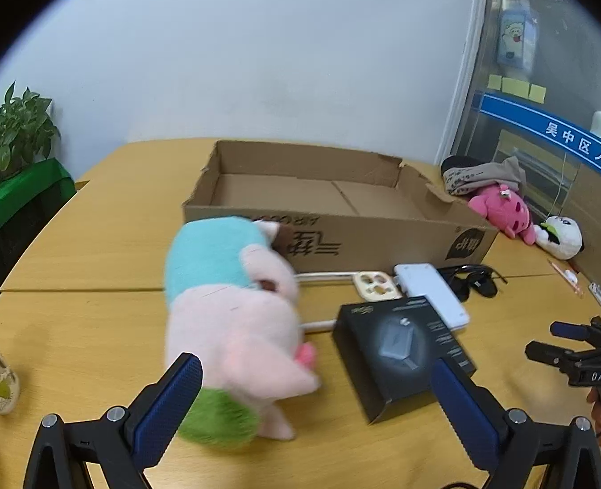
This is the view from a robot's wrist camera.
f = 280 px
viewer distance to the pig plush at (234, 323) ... 14.5 cm
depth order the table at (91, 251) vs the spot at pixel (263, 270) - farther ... the table at (91, 251)
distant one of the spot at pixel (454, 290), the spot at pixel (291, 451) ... the spot at pixel (454, 290)
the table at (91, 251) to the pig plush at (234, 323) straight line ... 28.6 cm
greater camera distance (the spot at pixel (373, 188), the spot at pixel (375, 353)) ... the spot at pixel (373, 188)
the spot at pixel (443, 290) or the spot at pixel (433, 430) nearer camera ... the spot at pixel (433, 430)
